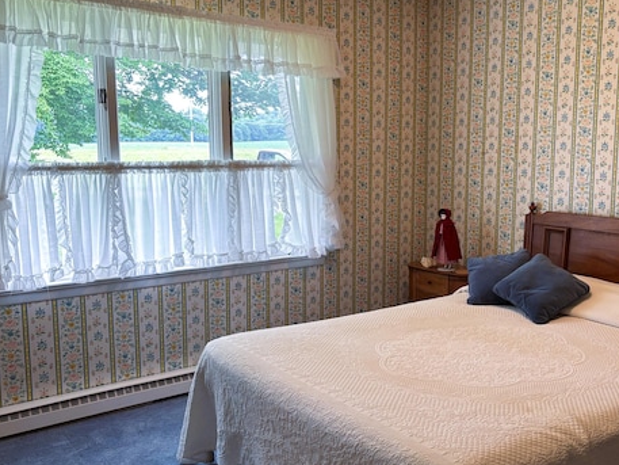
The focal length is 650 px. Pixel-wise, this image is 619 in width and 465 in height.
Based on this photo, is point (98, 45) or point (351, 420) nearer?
point (351, 420)

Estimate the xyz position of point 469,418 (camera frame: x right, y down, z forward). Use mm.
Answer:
(500, 581, 1980)

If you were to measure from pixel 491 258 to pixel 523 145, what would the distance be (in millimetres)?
855

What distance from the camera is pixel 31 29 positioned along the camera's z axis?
10.4 feet

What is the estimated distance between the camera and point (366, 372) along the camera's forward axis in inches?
95.2

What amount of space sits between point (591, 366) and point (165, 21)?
2694mm

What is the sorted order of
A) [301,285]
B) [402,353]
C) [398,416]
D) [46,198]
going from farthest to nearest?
1. [301,285]
2. [46,198]
3. [402,353]
4. [398,416]

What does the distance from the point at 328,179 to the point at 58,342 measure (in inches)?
71.2

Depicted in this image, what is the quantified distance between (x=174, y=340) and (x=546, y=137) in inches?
99.4

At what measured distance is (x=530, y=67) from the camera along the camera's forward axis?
154 inches

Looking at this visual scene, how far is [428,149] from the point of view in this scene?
4665 mm

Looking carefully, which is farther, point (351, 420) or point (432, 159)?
point (432, 159)

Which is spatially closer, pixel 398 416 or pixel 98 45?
pixel 398 416

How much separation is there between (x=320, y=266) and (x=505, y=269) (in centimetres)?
130

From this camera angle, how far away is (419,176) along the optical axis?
15.3ft

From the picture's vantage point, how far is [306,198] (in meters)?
4.09

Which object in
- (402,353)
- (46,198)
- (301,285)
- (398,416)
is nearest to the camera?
(398,416)

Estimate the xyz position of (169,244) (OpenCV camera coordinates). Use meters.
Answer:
(-0.77, 0.07, 3.66)

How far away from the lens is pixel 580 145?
144 inches

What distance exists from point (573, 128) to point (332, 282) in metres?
1.80

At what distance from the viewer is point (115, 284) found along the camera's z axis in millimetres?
3566

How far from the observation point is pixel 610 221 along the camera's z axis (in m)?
3.45

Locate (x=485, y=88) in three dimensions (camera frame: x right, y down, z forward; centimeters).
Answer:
(116, -94, 421)
